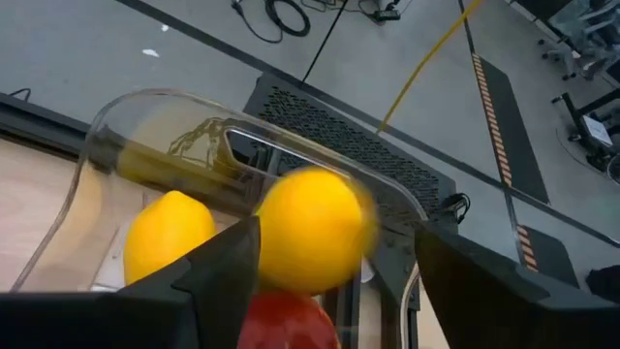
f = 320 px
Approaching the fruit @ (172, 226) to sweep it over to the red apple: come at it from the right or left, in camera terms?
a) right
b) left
b) left
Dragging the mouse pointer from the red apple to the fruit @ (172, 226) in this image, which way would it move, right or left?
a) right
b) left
b) left
